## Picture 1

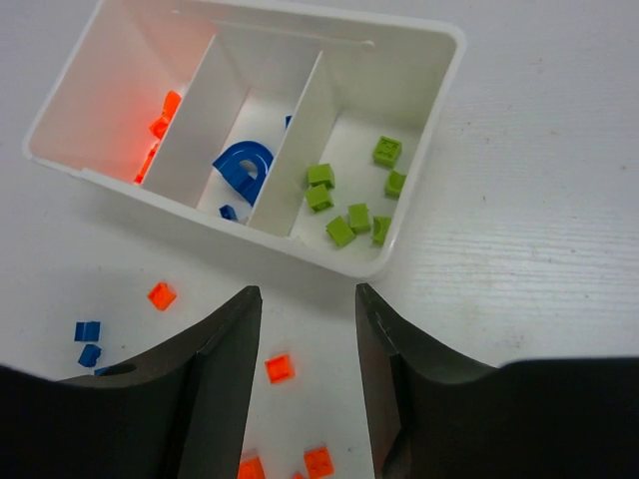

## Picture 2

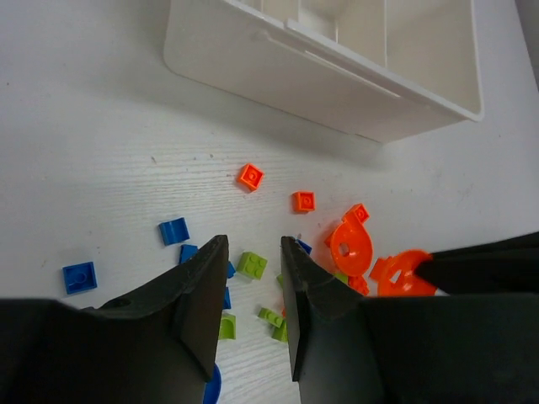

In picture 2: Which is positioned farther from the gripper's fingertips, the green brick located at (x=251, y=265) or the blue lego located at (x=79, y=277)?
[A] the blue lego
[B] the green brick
[A]
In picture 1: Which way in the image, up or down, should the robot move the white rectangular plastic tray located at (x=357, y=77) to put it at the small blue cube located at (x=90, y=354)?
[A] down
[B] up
[A]
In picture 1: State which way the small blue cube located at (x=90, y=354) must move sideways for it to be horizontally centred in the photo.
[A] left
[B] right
[B]
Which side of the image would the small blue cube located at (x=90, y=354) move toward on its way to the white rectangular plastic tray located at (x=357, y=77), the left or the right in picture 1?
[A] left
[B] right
[B]
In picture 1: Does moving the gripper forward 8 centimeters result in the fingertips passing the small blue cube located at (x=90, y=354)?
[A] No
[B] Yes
[B]
